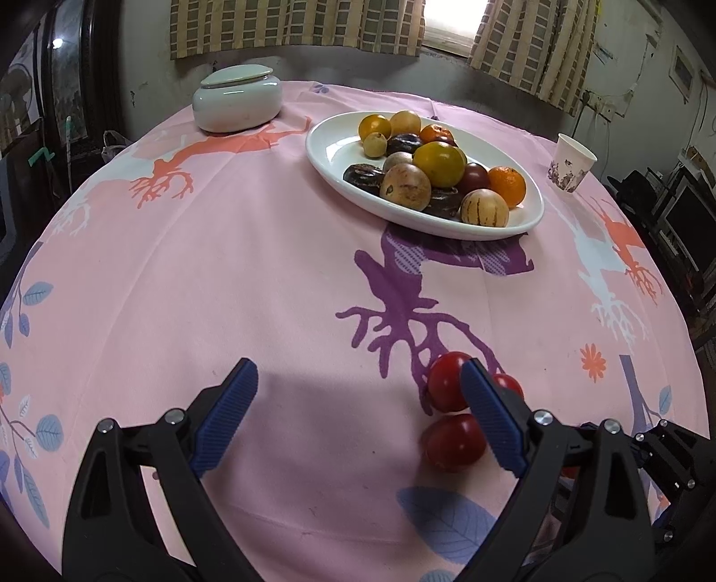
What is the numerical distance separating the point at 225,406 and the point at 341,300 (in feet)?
0.321

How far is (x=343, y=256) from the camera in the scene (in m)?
0.188

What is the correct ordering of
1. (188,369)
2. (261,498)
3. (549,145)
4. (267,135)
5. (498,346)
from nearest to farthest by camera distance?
(261,498), (188,369), (498,346), (267,135), (549,145)

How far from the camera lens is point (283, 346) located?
145 millimetres

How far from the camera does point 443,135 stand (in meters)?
0.284

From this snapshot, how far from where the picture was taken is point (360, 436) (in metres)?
0.121

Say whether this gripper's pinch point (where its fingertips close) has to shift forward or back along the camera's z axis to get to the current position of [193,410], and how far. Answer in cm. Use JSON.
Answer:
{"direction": "back", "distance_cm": 5.7}

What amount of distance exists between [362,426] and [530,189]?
0.289 m

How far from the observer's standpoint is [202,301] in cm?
15.3

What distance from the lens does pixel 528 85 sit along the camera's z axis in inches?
23.05

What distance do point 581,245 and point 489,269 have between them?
177 millimetres

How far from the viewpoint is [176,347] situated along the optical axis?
0.434 ft

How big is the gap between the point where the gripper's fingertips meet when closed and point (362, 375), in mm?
18

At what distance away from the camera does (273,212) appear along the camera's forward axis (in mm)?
209

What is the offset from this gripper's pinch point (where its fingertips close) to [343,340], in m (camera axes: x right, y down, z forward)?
(-0.008, -0.003, 0.022)

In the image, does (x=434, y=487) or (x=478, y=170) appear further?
(x=478, y=170)

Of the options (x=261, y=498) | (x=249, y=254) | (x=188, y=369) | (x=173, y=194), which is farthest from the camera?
(x=173, y=194)

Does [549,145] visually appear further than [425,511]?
Yes

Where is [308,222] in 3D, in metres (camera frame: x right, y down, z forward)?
(-0.038, -0.047, 0.205)

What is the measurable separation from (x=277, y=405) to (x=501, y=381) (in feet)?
0.376

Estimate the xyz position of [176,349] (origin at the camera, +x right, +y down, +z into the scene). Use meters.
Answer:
(-0.105, 0.038, 0.132)

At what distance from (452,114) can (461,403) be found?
518 millimetres

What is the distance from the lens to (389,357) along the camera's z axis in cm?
14.8

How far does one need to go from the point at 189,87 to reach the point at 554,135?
5.006ft

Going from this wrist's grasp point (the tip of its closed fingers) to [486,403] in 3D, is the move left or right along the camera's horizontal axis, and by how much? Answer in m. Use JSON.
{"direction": "right", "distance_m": 0.047}

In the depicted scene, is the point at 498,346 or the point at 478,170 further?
the point at 478,170

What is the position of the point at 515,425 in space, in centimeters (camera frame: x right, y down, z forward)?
(4.9, 4.4, 6.7)
